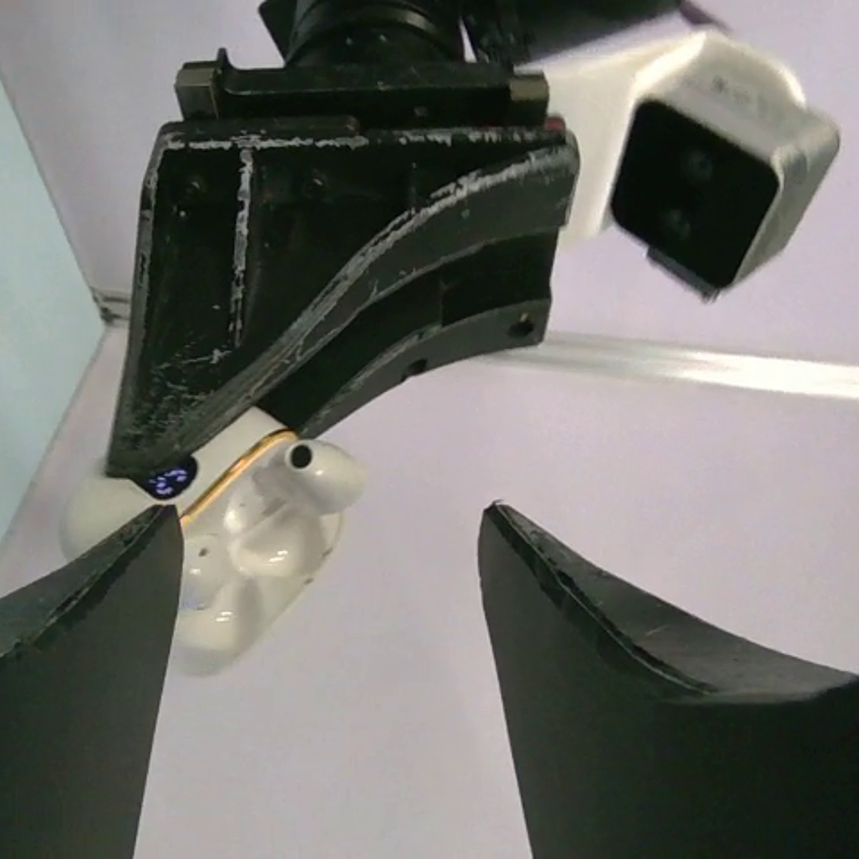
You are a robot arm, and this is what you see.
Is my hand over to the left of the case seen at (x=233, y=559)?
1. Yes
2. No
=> 2.
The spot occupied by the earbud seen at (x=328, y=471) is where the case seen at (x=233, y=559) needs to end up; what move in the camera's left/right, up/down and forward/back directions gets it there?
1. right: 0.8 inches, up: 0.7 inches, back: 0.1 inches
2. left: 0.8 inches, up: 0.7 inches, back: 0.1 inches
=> 1.
